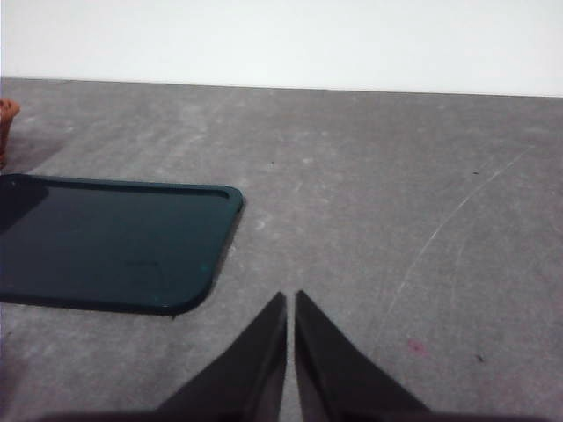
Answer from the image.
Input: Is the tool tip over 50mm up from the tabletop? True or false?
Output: True.
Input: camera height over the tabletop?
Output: About 209mm.
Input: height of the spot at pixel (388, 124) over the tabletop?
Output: About 0mm.
